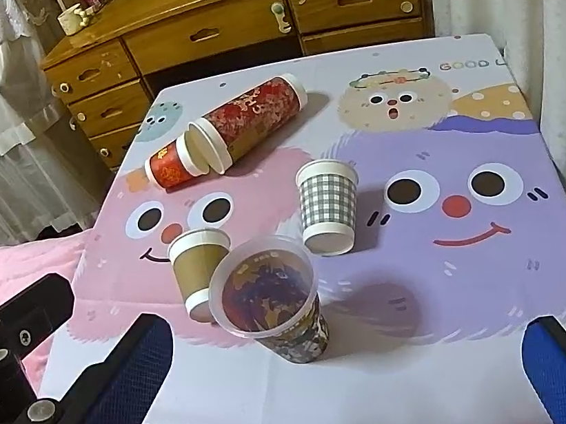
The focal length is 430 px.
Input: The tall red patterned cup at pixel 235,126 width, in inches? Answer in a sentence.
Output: In reality, the tall red patterned cup at pixel 235,126 is 3.0 inches wide.
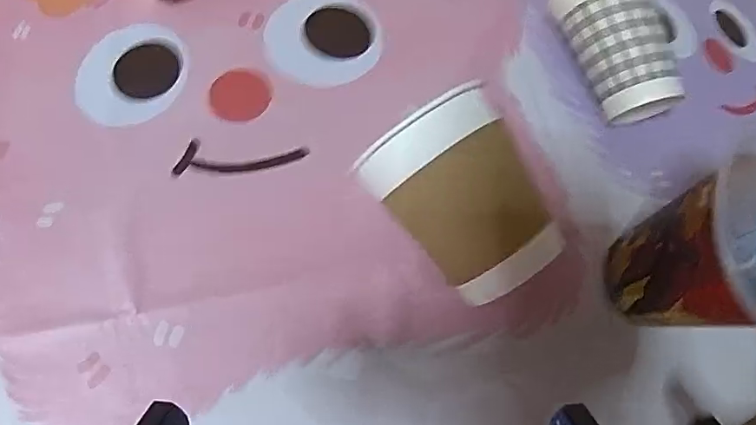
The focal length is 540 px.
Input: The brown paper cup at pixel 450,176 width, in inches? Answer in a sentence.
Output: In reality, the brown paper cup at pixel 450,176 is 2.4 inches wide.
